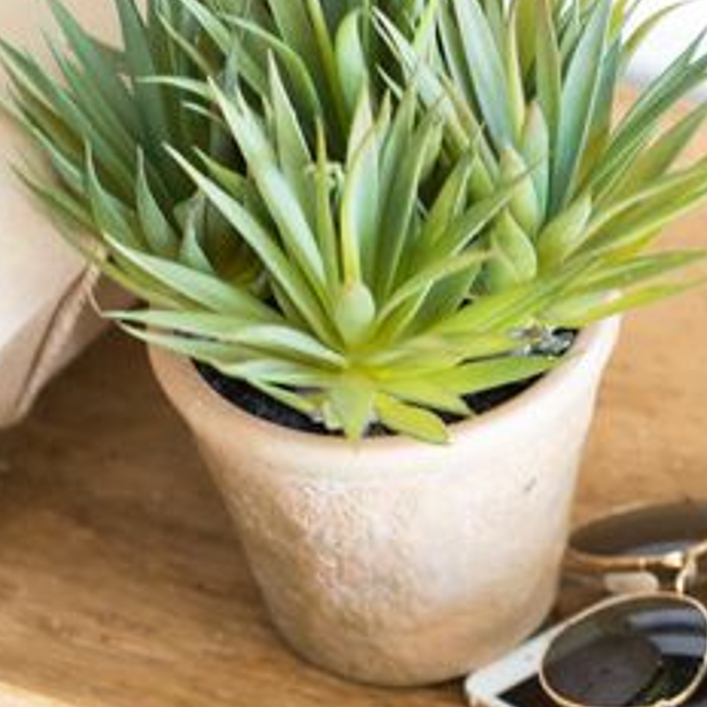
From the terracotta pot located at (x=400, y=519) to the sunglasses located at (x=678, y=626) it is 4 inches.
